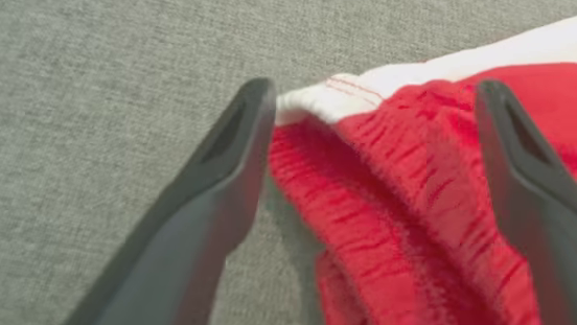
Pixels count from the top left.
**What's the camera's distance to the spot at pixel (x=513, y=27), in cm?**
The depth is 18 cm.

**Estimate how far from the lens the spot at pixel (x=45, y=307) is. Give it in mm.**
116 mm or so.

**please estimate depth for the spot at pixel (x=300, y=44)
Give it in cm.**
15 cm.

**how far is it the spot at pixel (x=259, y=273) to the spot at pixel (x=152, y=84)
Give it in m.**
Approximately 0.06 m.

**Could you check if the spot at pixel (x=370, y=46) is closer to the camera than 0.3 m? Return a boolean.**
true

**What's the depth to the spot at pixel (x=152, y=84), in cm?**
The depth is 14 cm.

